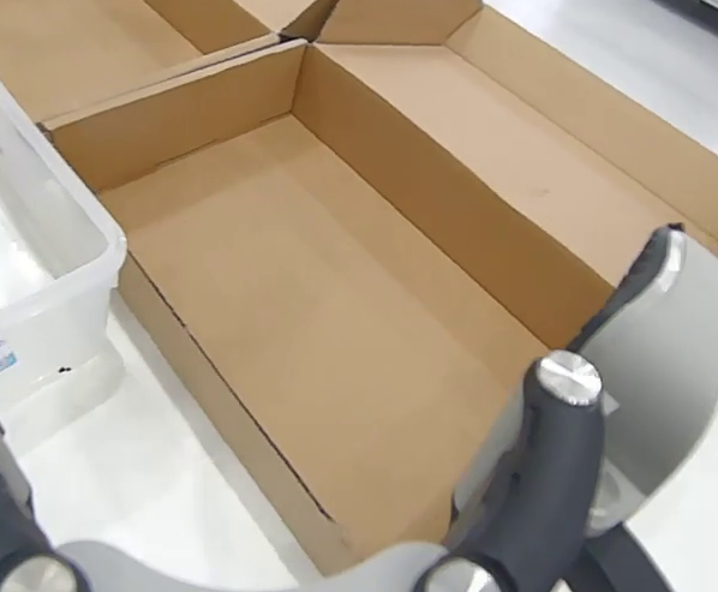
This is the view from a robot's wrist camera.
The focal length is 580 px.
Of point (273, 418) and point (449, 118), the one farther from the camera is point (449, 118).
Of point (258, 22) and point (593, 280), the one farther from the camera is point (258, 22).
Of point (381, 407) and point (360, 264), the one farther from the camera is point (360, 264).
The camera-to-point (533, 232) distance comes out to 37 cm.
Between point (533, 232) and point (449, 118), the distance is 12 cm.
